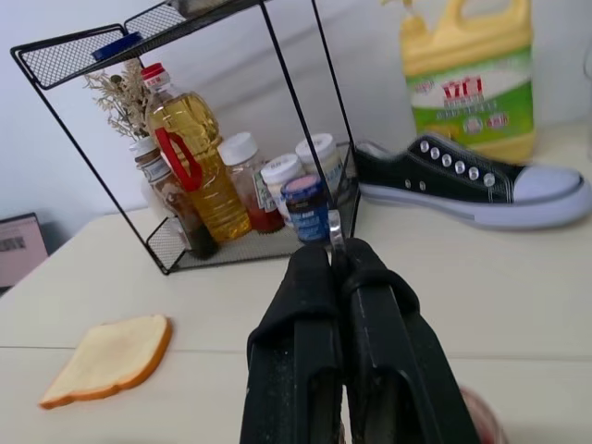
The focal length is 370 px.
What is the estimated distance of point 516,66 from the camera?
0.429m

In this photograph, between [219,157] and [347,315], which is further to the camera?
[219,157]

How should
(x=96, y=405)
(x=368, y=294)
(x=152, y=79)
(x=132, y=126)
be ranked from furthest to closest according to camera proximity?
(x=132, y=126) → (x=152, y=79) → (x=96, y=405) → (x=368, y=294)

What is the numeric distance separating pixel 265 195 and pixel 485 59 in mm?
329

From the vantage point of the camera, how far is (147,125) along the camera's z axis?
0.517m

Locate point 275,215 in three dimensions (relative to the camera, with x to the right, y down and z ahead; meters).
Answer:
(-0.025, -0.011, 0.555)

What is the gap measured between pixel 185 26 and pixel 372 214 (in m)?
0.328

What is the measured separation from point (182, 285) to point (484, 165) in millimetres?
430

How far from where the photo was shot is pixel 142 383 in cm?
40.0

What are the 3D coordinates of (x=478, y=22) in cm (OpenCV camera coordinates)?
(22.1, -23.8, 42.9)

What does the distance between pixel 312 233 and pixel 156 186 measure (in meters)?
0.237

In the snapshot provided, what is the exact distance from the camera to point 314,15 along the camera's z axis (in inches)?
21.32

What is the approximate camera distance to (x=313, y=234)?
480mm

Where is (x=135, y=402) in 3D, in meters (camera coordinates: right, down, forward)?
(-0.163, 0.187, 0.378)

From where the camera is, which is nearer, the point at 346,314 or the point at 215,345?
the point at 346,314

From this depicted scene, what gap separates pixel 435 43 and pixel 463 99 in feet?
0.256

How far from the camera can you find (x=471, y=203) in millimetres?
415

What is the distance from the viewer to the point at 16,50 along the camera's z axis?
0.388 metres

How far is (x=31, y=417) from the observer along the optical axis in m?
0.418

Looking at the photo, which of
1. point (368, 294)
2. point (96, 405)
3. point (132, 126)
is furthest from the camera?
point (132, 126)

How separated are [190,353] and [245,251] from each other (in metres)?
0.181

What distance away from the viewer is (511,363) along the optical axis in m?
0.281
